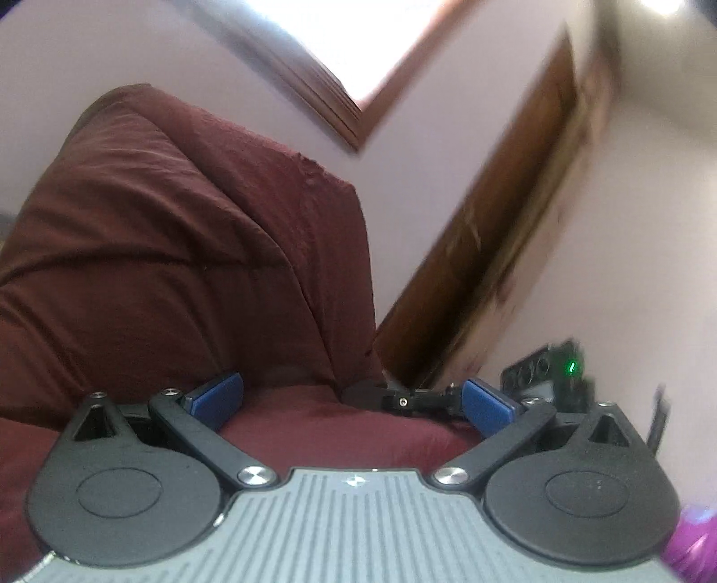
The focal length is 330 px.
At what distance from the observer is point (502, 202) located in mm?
1157

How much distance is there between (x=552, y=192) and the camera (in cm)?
123.2

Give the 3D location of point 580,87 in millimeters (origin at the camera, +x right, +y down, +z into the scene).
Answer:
(1153, -1094, 1149)

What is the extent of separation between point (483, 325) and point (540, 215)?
54.6cm

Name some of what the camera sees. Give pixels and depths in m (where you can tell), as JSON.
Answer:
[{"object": "large maroon garment", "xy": [179, 251]}, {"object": "brown door", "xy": [493, 233], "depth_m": 1.235}, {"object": "wooden-framed window", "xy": [341, 112]}]

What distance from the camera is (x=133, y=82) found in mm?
268

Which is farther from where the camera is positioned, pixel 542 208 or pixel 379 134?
pixel 542 208

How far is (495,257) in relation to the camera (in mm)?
1334

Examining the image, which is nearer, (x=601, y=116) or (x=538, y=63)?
(x=538, y=63)

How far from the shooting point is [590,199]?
1374 millimetres

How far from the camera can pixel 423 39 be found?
518mm

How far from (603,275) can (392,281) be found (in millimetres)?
1198

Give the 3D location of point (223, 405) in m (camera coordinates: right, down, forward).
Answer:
(-0.048, 0.038, 0.111)

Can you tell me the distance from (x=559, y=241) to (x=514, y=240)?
415 millimetres

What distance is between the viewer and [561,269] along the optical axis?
1.451m

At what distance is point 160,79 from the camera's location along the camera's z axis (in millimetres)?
293

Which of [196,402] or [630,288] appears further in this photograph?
[630,288]

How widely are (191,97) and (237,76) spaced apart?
0.239ft
